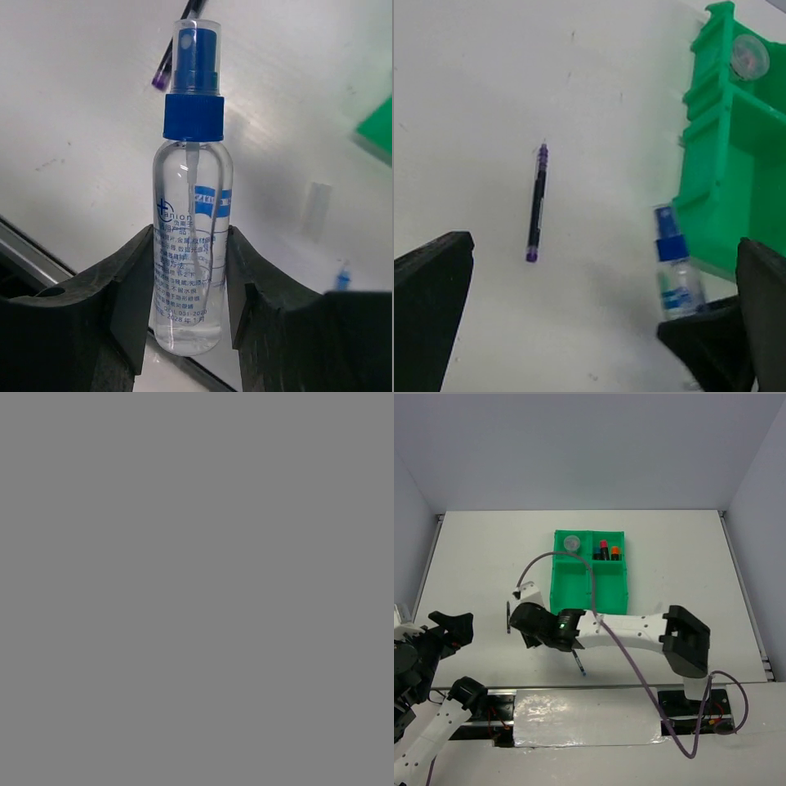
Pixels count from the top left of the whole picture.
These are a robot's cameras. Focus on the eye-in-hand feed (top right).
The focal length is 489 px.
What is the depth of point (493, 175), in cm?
43.7
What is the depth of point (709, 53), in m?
0.587
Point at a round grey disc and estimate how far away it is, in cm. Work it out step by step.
Position in the image: (750, 55)
Opposite edges: (749, 35), (749, 79)
Span in pixels = 79 - 35 = 44 px
Real span: about 5.6 cm
Depth = focal length * real span / span in pixels = 489 * 5.6 / 44 = 62.2 cm
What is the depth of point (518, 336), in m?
0.397
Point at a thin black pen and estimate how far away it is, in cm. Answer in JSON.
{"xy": [537, 202], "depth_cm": 44.1}
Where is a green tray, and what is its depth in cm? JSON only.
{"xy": [720, 188], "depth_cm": 46.1}
